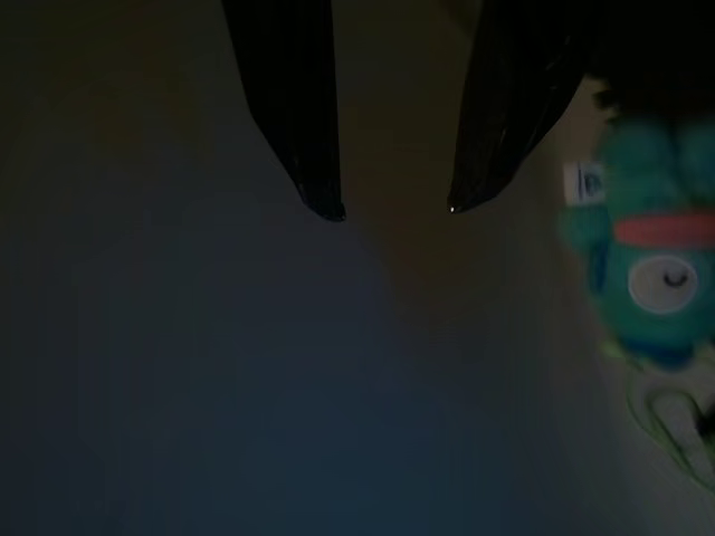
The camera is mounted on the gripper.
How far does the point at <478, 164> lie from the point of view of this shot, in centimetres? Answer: Approximately 9.5 cm.
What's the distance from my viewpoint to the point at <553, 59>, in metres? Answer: It's roughly 0.069 m from the lens.
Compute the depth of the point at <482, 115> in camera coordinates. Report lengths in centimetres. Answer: Depth: 8.8 cm.
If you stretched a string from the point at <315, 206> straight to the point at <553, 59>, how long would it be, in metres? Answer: They're about 0.052 m apart.
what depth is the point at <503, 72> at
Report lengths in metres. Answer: Close to 0.076 m.
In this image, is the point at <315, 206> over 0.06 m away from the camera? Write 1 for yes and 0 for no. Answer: 1
